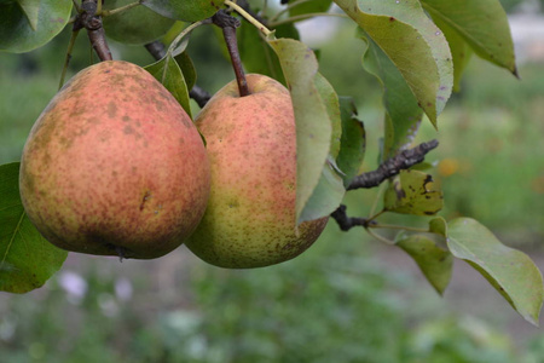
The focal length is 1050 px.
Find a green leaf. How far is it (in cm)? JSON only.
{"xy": [305, 114], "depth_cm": 39.5}
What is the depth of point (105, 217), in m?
0.412
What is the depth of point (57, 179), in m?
0.410
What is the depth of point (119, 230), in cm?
41.7
